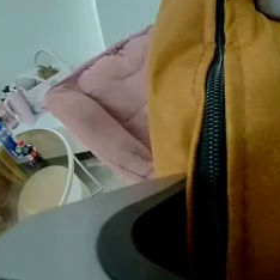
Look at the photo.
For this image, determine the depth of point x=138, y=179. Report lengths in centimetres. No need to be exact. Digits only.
54
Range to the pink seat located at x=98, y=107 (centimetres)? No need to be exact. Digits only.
60
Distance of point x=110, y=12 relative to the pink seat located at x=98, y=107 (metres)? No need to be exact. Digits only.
0.58
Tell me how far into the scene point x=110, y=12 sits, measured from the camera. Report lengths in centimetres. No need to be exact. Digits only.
84
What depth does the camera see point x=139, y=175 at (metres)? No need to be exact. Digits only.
0.54
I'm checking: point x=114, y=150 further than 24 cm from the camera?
yep
